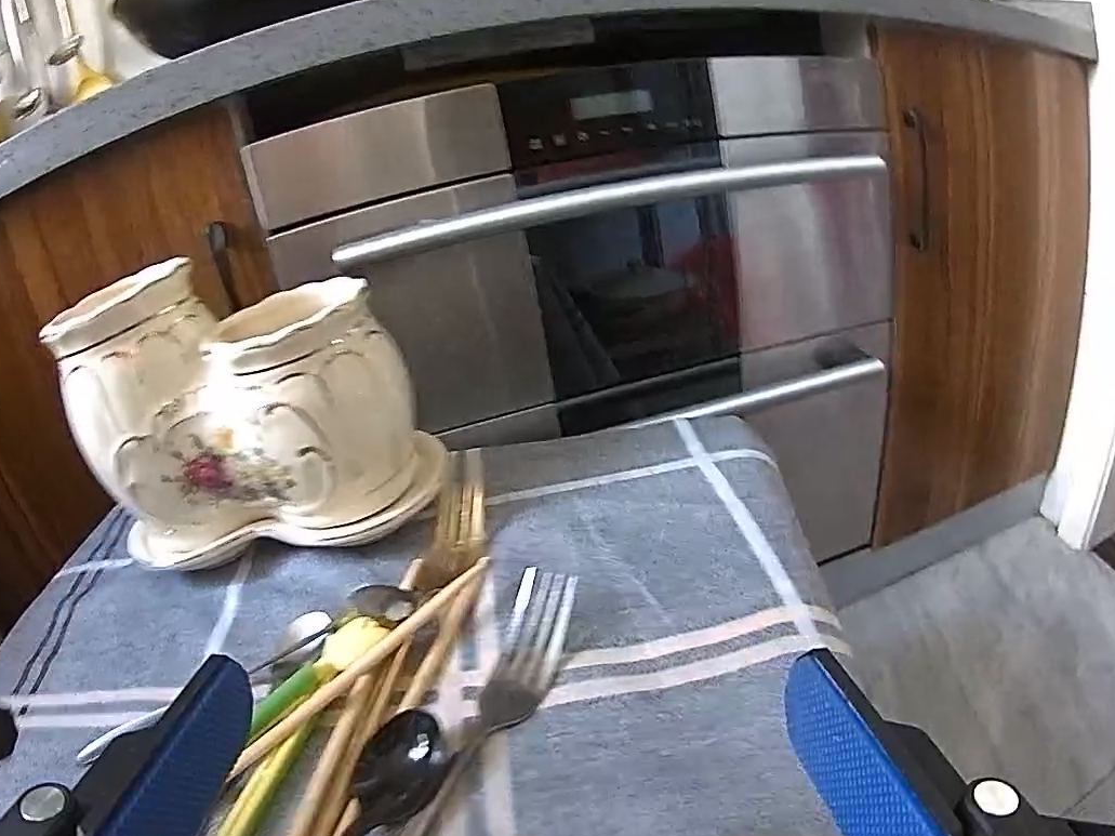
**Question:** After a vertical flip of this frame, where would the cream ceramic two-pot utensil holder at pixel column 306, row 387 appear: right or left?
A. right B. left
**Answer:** B

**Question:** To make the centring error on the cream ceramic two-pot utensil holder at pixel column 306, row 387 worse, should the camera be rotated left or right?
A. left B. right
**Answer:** B

